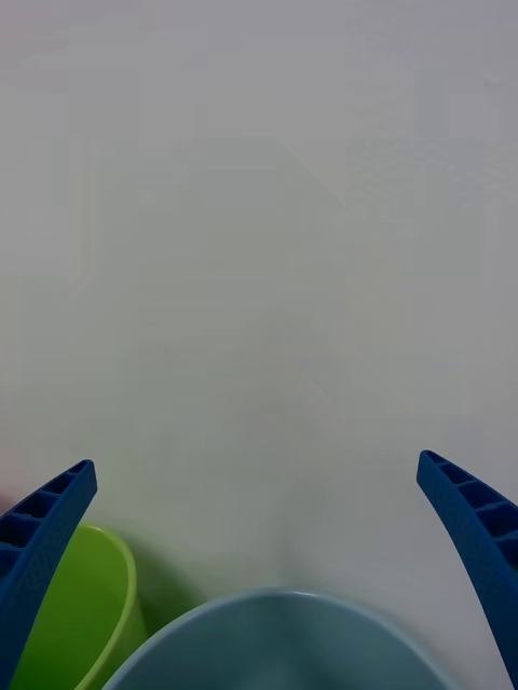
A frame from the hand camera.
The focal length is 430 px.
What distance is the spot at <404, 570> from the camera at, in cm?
20.7 centimetres
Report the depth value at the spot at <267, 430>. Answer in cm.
22.6 centimetres
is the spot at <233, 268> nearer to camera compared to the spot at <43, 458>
yes
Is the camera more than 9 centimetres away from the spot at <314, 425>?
yes
